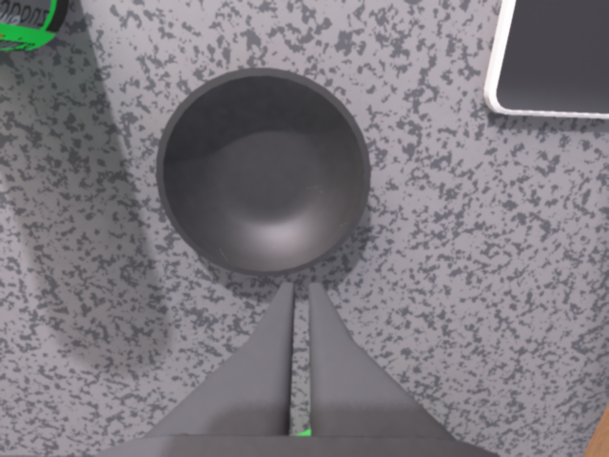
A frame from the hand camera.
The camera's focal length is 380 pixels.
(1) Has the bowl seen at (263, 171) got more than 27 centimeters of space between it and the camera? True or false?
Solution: False
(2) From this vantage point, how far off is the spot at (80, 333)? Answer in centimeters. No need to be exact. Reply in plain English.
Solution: Maybe 22 centimeters.
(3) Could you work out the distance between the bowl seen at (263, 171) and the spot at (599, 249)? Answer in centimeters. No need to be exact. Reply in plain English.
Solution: They're about 19 centimeters apart.
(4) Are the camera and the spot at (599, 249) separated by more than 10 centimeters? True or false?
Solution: True
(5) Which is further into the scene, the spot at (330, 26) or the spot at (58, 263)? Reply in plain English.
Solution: The farther one is the spot at (58, 263).
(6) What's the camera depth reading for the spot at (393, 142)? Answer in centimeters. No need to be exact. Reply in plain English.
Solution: Estimated at 19 centimeters.
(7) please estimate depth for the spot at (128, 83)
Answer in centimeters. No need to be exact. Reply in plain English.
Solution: It's roughly 17 centimeters from the lens.
